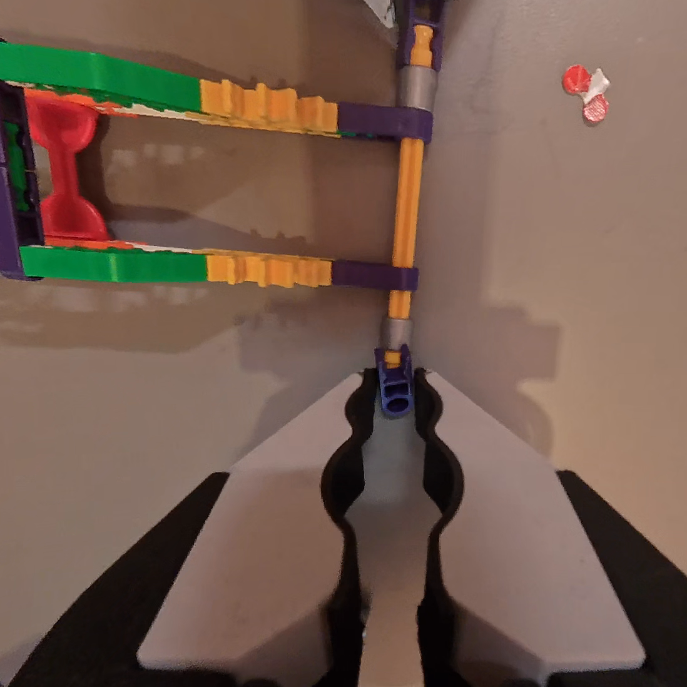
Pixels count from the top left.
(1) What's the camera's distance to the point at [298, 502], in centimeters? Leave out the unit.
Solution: 8.5
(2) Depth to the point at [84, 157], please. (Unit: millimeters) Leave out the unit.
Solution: 160
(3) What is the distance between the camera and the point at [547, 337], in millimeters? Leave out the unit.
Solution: 145
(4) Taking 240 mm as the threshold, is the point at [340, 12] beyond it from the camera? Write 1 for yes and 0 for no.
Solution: 0
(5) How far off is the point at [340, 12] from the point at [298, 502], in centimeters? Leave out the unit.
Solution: 12.3
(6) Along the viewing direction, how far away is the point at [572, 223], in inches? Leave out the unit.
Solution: 5.5
